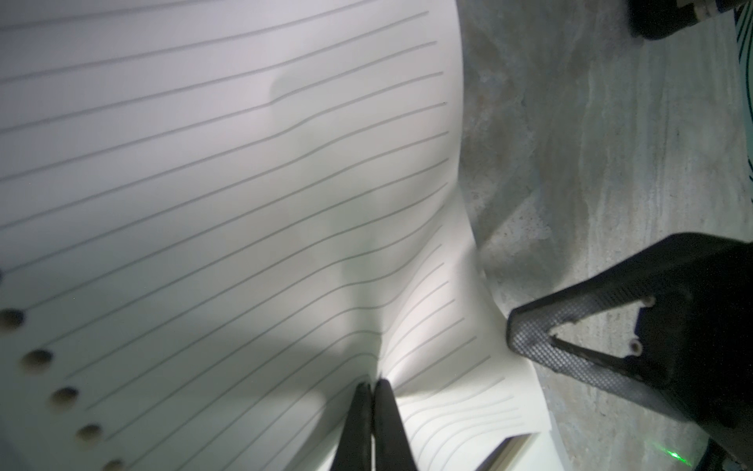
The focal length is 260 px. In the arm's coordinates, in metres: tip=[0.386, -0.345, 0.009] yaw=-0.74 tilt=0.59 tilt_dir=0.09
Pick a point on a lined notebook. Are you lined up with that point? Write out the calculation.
Lined notebook: at (239, 249)
Spot straight below the gripper: (369, 384)
Offset right in the picture ≈ -0.042 m
Offset up in the picture ≈ 0.049 m
Picture right, in the arm's axes = (cos(yaw), sin(yaw)) = (cos(-0.74), sin(-0.74)) = (0.738, -0.674)
Picture up, in the arm's axes = (-sin(yaw), cos(yaw)) = (0.674, 0.738)
Move = offset right · picture right + offset up · picture up = -0.042 · (0.738, -0.674) + 0.049 · (0.674, 0.738) = (0.002, 0.064) m
New position = tip + move = (0.386, -0.345) + (0.002, 0.064) = (0.388, -0.281) m
Length of the move = √(0.002² + 0.064²) = 0.064 m
Lined up (within 0.02 m)? 0.064 ≥ 0.02, so no
